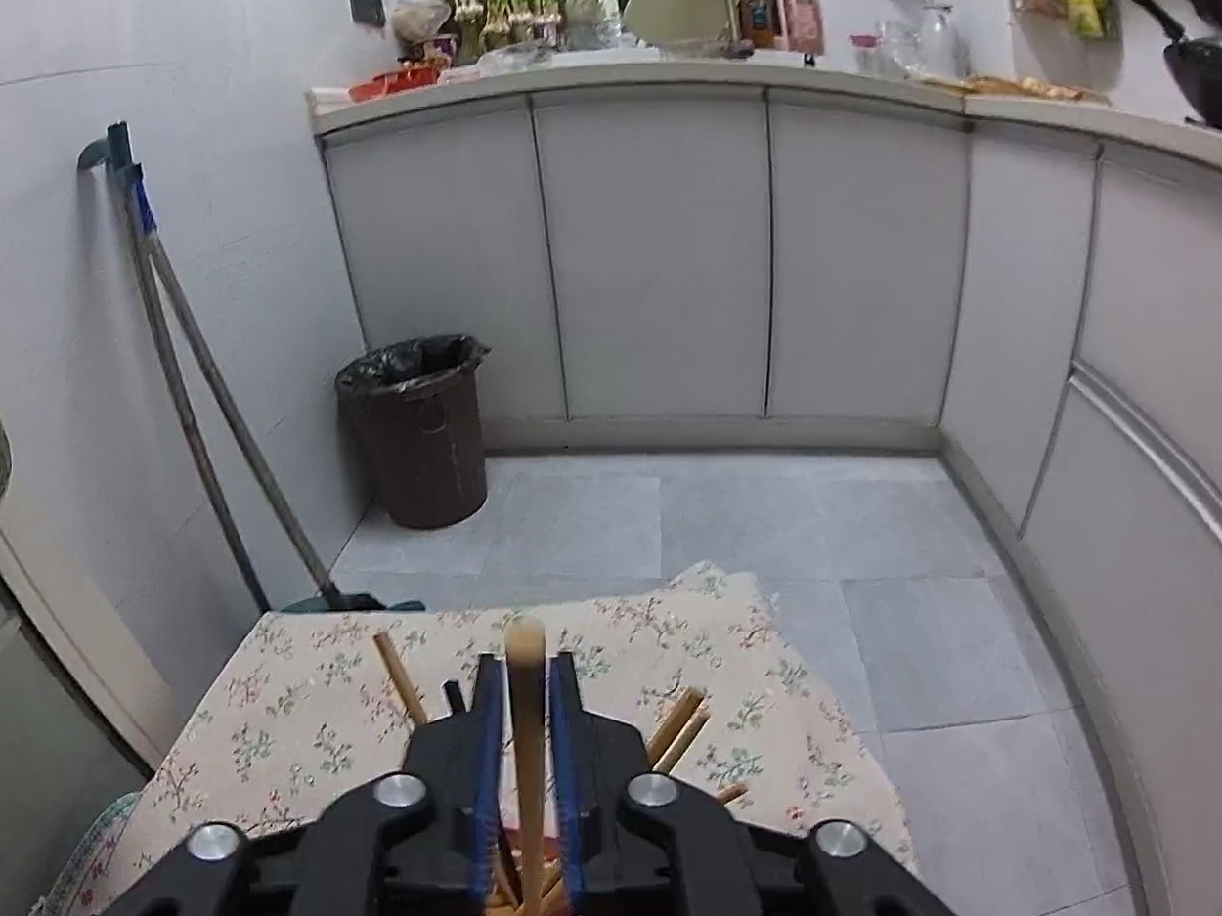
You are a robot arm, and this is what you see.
**How far from the camera would you say the dark bin at pixel (409,399) is (inches)? Round it. Number only.**
37

**Hey, how wide's the dark bin at pixel (409,399) (inches)? Round it. Number only.**
9

**The dark bin at pixel (409,399) — real length (inches)? Round it. Number only.**
14

